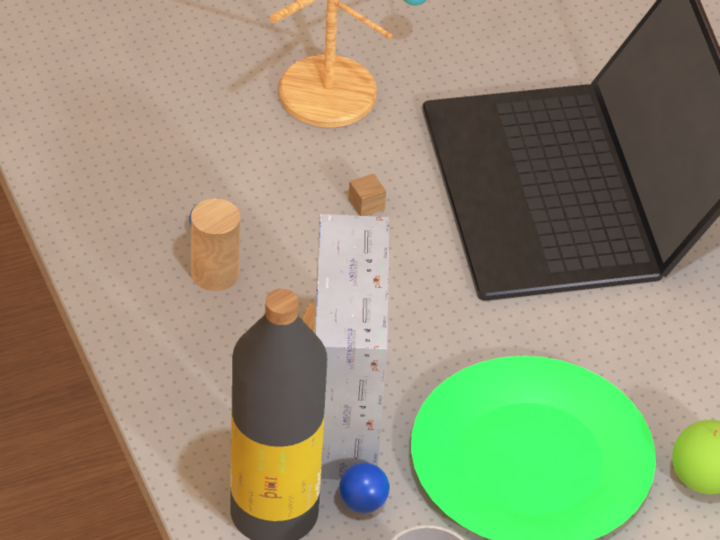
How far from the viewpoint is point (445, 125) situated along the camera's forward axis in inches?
115.59

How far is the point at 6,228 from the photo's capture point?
3645mm

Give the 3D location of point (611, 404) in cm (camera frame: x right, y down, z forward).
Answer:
(25.9, 13.8, 266.8)

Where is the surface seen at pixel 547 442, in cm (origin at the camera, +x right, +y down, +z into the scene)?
(19.1, 17.5, 264.3)

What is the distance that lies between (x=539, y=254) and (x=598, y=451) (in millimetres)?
268

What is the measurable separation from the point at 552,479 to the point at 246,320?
0.374m

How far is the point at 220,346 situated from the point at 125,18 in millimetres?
519

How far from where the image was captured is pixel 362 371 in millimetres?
2479

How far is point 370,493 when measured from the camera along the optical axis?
8.340 ft

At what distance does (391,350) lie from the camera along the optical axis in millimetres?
2722

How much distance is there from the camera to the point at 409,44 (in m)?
3.042

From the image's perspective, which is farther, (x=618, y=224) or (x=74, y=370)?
(x=74, y=370)

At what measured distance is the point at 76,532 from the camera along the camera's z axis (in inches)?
129.75

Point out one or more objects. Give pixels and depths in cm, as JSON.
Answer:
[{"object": "bottle", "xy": [277, 424], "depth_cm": 240.6}, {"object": "ball", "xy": [364, 488], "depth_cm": 254.1}]

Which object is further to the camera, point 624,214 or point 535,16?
point 535,16

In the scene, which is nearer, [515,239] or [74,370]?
[515,239]

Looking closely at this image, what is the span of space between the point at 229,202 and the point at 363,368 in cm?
33.6

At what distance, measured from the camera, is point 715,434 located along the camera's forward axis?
257.2 centimetres
